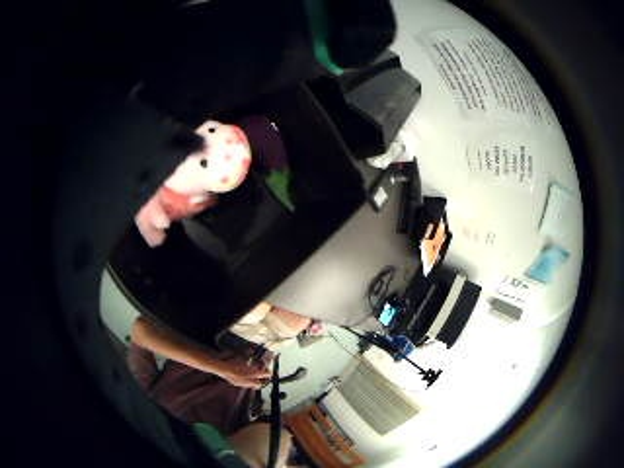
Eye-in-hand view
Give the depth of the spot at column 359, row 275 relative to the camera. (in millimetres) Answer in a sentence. Seen from the camera, the spot at column 359, row 275 lies at a depth of 502 millimetres.
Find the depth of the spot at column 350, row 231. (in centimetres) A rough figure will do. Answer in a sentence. Along the camera's viewing axis, the spot at column 350, row 231 is 46 centimetres out.
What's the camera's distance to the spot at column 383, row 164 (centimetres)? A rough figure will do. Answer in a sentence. The spot at column 383, row 164 appears at a camera distance of 44 centimetres.
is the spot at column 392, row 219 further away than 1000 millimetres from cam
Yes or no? no
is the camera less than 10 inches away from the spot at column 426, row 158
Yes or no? no
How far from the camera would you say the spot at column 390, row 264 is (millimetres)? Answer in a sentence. Measured from the camera, the spot at column 390, row 264 is 579 millimetres away.
